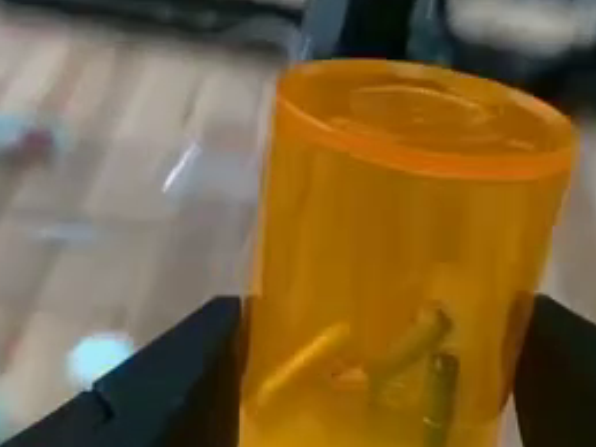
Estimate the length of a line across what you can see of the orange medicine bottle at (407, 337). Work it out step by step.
Physical size ≈ 3.4 cm
Opposite edges: (247, 310), (517, 356)
Size in the image = √((517 − 247)² + (356 − 310)²) = 274 px
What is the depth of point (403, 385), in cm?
8.7
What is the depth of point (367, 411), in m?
0.088
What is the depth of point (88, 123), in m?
0.529
